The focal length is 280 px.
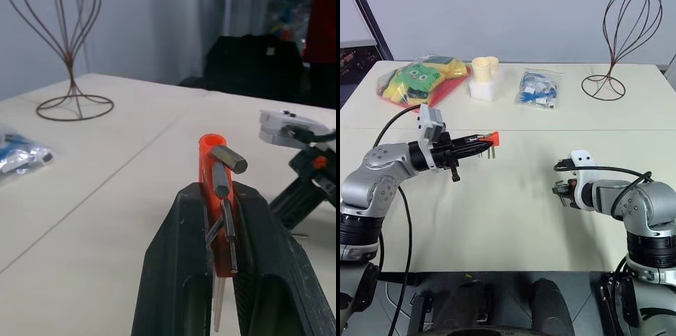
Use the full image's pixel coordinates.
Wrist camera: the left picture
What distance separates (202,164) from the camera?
91 millimetres

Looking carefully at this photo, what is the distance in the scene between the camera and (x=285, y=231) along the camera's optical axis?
67mm

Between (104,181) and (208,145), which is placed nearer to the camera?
(208,145)

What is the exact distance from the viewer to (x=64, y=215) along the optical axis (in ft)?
1.027

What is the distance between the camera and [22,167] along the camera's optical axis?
38.0 centimetres

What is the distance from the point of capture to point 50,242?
0.279m

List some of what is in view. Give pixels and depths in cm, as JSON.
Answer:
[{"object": "hex key holder", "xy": [210, 182], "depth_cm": 8.2}]

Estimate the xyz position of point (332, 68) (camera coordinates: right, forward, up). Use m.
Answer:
(0.543, 0.863, 0.330)

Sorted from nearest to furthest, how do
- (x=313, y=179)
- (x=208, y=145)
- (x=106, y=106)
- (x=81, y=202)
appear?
(x=208, y=145) < (x=313, y=179) < (x=81, y=202) < (x=106, y=106)

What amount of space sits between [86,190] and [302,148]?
0.832 feet

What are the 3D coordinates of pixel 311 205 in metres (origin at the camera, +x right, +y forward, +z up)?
(0.129, 0.238, -0.034)

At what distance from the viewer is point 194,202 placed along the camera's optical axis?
74 mm

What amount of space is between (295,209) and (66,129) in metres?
0.408

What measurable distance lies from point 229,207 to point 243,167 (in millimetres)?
14

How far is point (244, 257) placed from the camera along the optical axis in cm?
6.4

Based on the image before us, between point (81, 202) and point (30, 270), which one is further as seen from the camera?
point (81, 202)

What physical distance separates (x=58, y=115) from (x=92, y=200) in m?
0.293

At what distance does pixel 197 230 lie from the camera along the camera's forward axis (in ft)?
0.215
